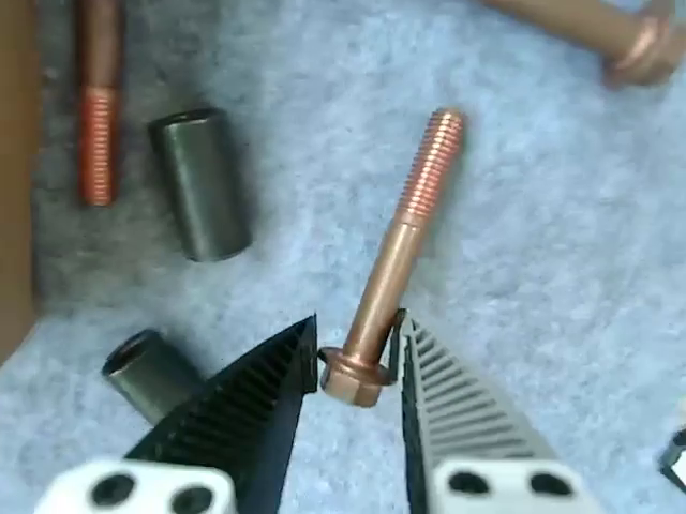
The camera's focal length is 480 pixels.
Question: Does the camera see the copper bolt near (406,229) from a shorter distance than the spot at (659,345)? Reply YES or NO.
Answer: YES

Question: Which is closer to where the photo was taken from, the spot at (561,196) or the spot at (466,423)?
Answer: spot at (466,423)

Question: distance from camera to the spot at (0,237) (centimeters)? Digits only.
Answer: 10.5

